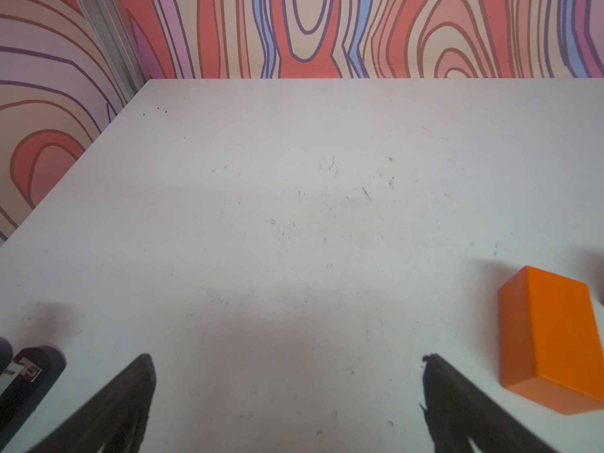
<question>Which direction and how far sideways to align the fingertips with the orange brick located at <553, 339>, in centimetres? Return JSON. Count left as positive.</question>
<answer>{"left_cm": -13.2}</answer>
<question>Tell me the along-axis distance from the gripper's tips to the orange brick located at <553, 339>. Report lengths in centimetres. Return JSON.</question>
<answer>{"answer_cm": 3.0}</answer>
